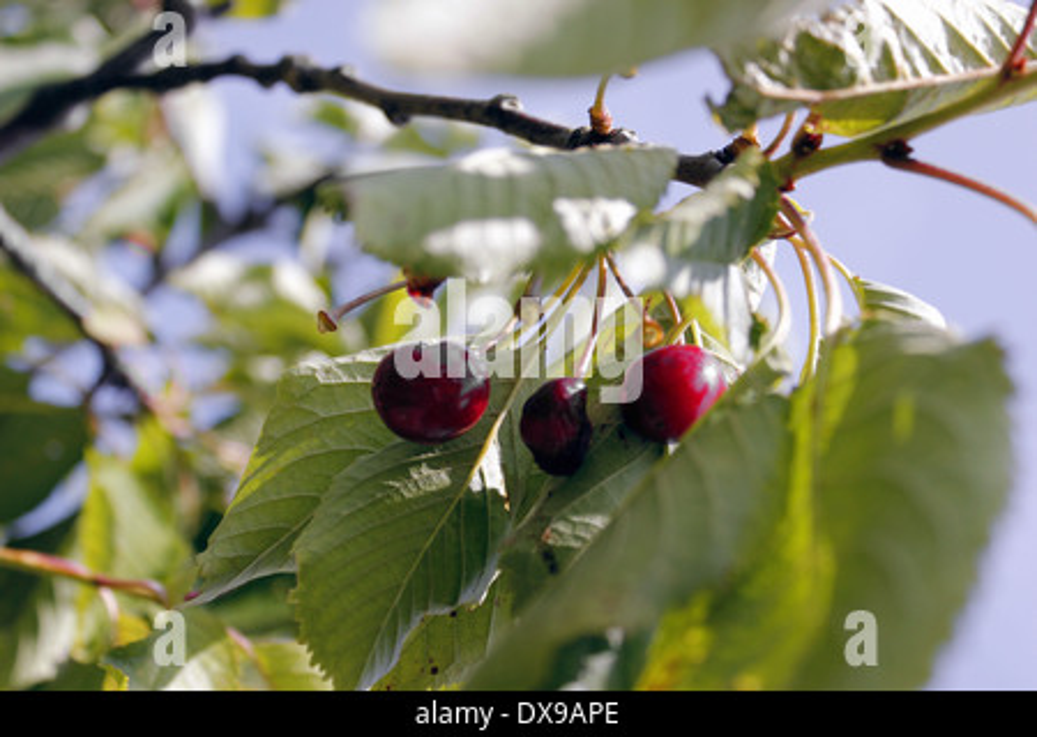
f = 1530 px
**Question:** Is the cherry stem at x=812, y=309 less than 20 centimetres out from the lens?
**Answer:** No

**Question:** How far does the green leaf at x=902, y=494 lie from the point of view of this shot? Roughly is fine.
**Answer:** About 24 centimetres from the camera.

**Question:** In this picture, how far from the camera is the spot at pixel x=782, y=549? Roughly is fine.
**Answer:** The spot at pixel x=782, y=549 sits about 25 centimetres away.

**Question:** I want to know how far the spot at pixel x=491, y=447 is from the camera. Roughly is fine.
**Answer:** I'd estimate 34 centimetres.

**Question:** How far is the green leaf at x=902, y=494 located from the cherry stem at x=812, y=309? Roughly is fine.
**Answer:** About 8 centimetres, straight-line.

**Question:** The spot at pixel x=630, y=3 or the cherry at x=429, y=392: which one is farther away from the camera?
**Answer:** The cherry at x=429, y=392 is more distant.

